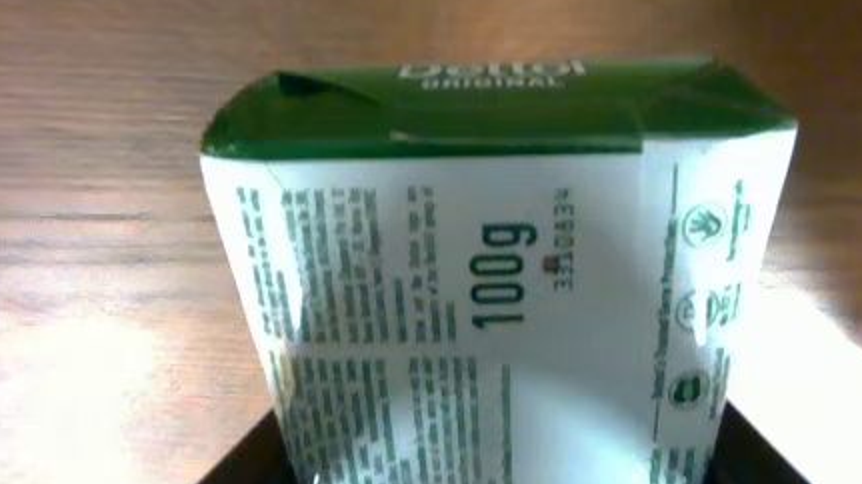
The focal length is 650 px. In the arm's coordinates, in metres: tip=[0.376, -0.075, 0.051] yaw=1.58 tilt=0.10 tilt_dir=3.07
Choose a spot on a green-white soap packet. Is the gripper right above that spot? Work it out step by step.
Green-white soap packet: pixel (505, 301)
Going straight down, the gripper lands at: (502, 411)
Offset right in the picture: about 0.000 m
Offset up in the picture: about 0.032 m
Picture right, in the arm's axes = (cos(yaw), sin(yaw)) = (cos(1.58), sin(1.58)) = (-0.009, 1.000)
Picture up, in the arm's axes = (-sin(yaw), cos(yaw)) = (-1.000, -0.009)
Move = offset right * picture right + offset up * picture up = 0.000 * (-0.009, 1.000) + 0.032 * (-1.000, -0.009) = (-0.032, 0.000) m
New position = tip + move = (0.376, -0.075) + (-0.032, 0.000) = (0.344, -0.075) m
Distance to move = sqrt((-0.032)^2 + 0.000^2) = 0.032 m
Lined up (within 0.02 m)? 0.032 >= 0.02, so no
